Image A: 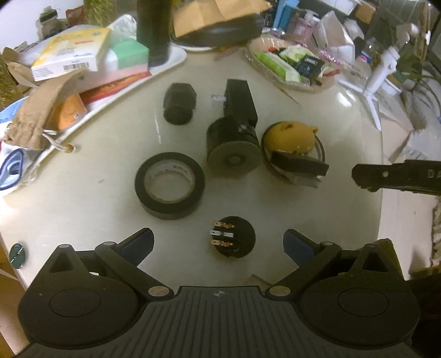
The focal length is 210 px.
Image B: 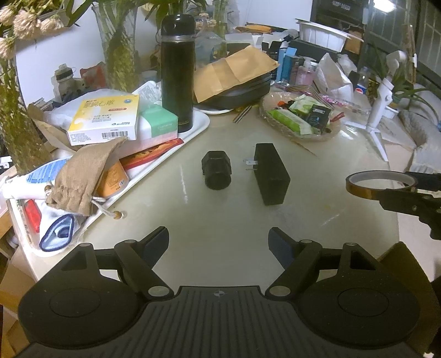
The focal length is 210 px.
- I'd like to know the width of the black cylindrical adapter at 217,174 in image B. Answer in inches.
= 1.6
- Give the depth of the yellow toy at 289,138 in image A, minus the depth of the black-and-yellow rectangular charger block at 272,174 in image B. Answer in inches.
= -1.7
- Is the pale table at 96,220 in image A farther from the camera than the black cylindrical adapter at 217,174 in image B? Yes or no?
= No.
